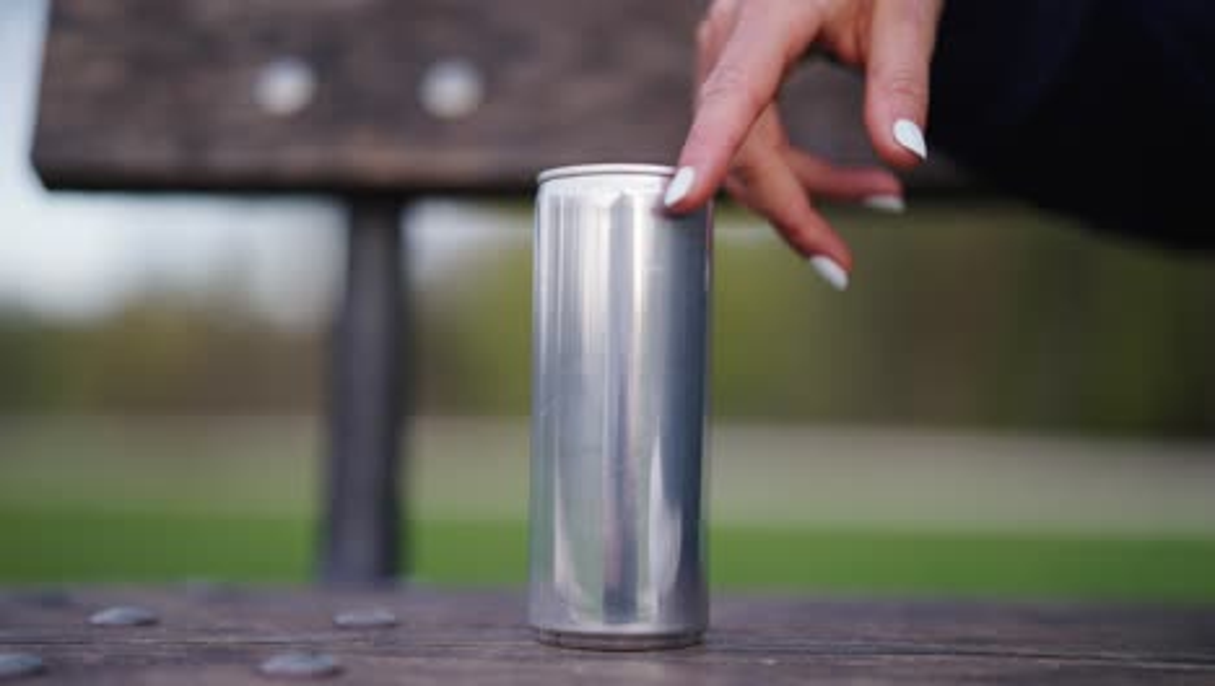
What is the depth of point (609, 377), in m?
0.858
